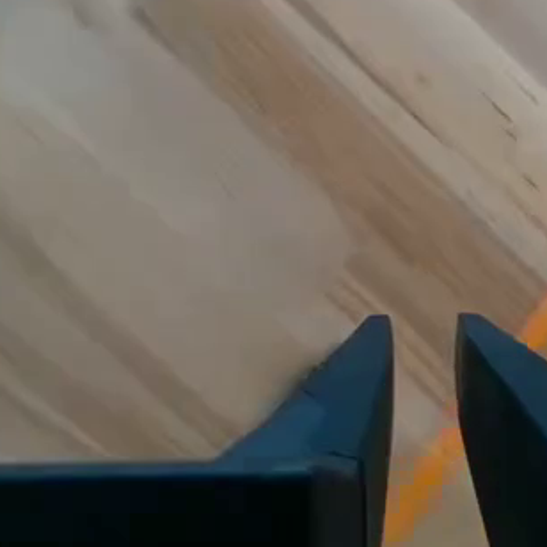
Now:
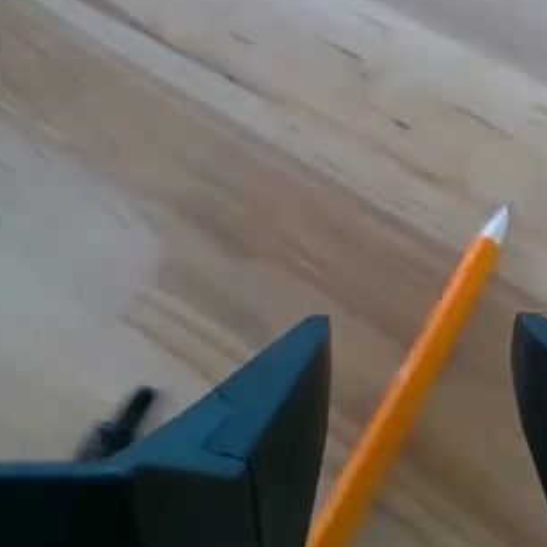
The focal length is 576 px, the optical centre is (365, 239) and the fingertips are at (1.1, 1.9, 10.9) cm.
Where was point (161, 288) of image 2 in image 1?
[353, 276]
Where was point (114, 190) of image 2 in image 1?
[321, 192]
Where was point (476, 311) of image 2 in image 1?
out of view
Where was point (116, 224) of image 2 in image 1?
[321, 220]
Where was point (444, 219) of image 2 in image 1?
[544, 259]
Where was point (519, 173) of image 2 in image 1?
out of view
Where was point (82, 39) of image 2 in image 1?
[302, 53]
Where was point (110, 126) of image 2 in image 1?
[320, 136]
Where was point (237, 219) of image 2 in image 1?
[406, 233]
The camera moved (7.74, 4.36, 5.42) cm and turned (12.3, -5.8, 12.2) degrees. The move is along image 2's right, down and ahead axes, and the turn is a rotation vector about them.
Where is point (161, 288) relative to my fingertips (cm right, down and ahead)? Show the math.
In image 1: (353, 276)
Lens distortion: small
Corrected for the turn = (353, 276) rotated by (-12.3, 5.8, -12.2) degrees = (434, 399)
Parallax in x = 434 - 161 = 273 px
Pixels from centre = 434 - 365 = 69 px
Depth = (focal length · move right - pixels from centre · move ahead) / parallax = (576 · 7.74 - 69 · 5.42) / 273 = (4458.24 - 373.98) / 273 = 4084.26 / 273 = 15.0 cm
Right of the camera = (x - centre x) · depth / focal length = (161 - 365) · 15.0 / 576 = -5.3 cm
Down from the camera = (y - centre y) · depth / focal length = (288 - 239) · 15.0 / 576 = 1.3 cm
Offset = (right, down, depth) - fingertips = (-5.3, 1.3, 15.0) - (1.1, 1.9, 10.9) = (-6.4, -0.6, 4.1) cm
Would closing now pinch that exact spot? no
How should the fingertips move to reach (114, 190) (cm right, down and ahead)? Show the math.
In image 1: (321, 192)
Lens distortion: small
Corrected for the turn = (321, 192) rotated by (-12.3, 5.8, -12.2) degrees = (383, 320)
Parallax in x = 383 - 114 = 269 px
Pixels from centre = 383 - 365 = 18 px
Depth = (focal length · move right - pixels from centre · move ahead) / parallax = (576 · 7.74 - 18 · 5.42) / 269 = (4458.24 - 97.56) / 269 = 4360.68 / 269 = 16.2 cm
Right of the camera = (x - centre x) · depth / focal length = (114 - 365) · 16.2 / 576 = -7.1 cm
Down from the camera = (y - centre y) · depth / focal length = (190 - 239) · 16.2 / 576 = -1.4 cm
Offset = (right, down, depth) - fingertips = (-7.1, -1.4, 16.2) - (1.1, 1.9, 10.9) = (-8.2, -3.3, 5.3) cm
Would closing now pinch that exact spot? no
